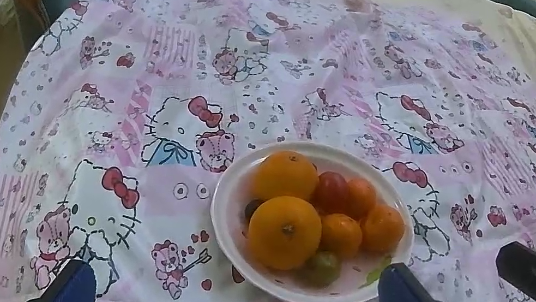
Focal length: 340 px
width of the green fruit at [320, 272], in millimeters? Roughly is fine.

34 mm

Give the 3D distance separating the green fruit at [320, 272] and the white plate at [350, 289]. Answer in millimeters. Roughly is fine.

31 mm

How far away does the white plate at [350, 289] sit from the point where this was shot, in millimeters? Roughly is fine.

261 mm

